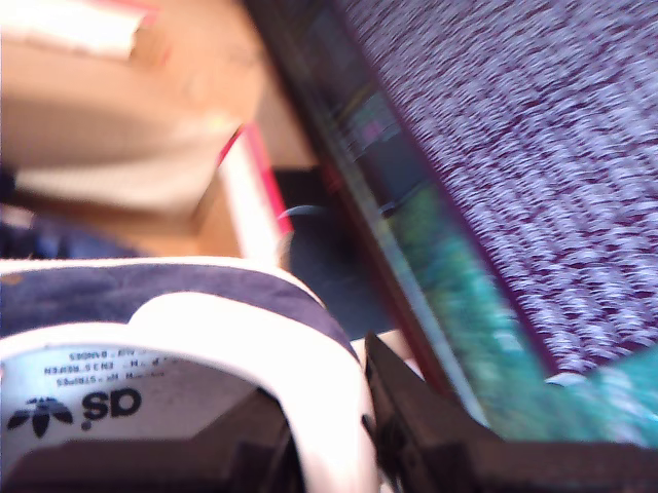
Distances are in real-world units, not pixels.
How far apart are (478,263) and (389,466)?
0.17m

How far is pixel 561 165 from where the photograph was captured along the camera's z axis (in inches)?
8.82

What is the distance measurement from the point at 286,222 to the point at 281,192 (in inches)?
1.02

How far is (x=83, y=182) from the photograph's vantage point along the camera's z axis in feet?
1.01

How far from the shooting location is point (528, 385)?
233 mm

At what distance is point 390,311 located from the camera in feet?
0.98

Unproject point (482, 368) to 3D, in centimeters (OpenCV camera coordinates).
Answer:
(7.9, 6.5, 25.1)

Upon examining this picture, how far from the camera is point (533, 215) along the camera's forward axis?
0.23m

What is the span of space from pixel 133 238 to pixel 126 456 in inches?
12.31

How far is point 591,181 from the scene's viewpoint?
215 mm

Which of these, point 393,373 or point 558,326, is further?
point 558,326

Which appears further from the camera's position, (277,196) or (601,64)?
(277,196)

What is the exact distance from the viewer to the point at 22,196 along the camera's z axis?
30.9 centimetres

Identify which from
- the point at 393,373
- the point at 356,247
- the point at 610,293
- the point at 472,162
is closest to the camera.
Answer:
the point at 393,373

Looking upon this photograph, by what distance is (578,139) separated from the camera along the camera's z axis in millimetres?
219

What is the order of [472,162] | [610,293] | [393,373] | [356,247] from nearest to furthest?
[393,373] < [610,293] < [472,162] < [356,247]

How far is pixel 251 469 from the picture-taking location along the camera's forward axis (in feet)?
0.21

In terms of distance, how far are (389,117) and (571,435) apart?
204mm

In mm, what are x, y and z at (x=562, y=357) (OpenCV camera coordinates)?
(107, 53, 222)

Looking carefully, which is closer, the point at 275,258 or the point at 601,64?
the point at 601,64

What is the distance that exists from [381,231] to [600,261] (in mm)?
128

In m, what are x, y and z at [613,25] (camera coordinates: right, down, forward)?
(0.125, -0.100, 0.210)

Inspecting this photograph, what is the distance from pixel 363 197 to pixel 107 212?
0.18m
